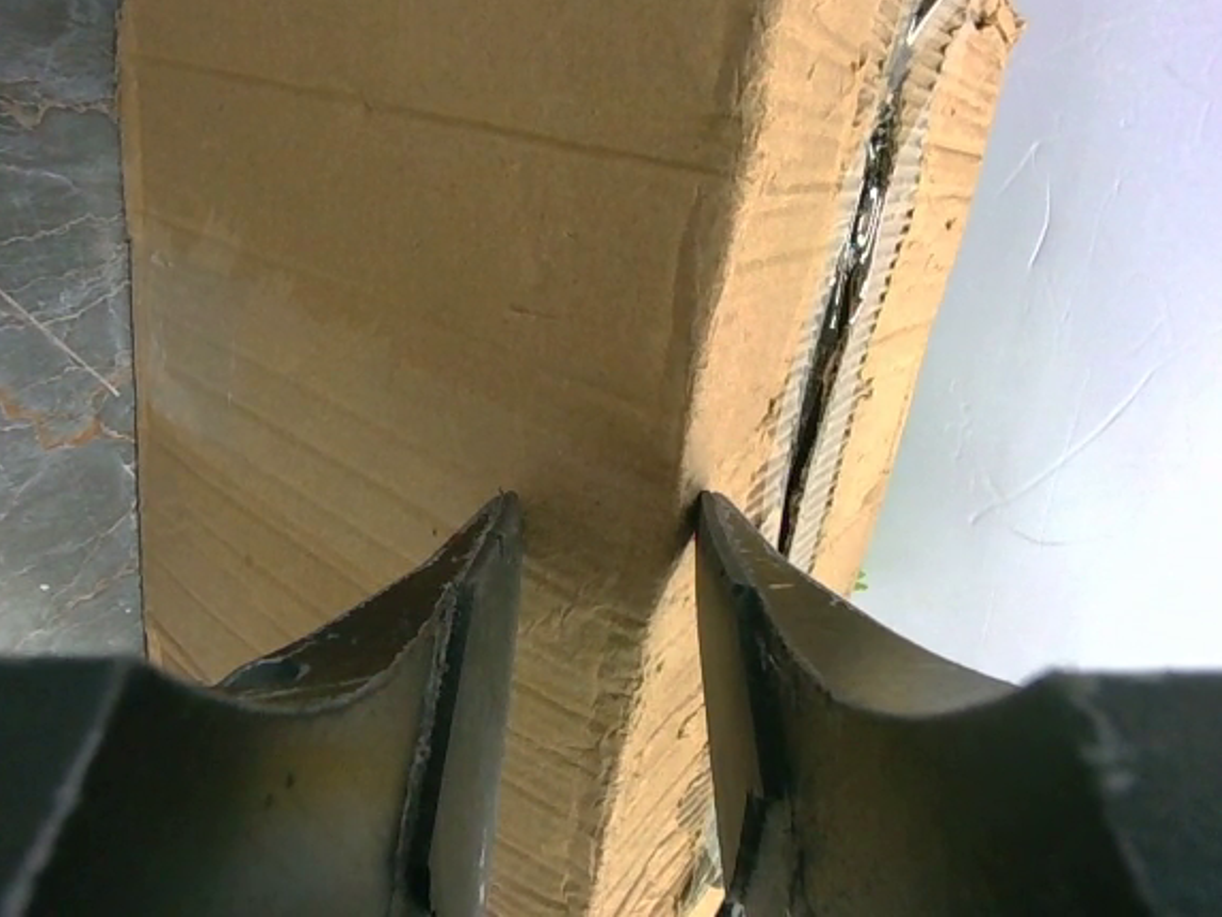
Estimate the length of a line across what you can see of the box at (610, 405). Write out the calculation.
Physical span ≈ 22.8 cm
Opposite edges: (139, 405), (907, 405)
Span in pixels = 907 - 139 = 768 px
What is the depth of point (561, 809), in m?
0.164
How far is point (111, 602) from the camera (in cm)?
24.9
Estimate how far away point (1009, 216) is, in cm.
69.2
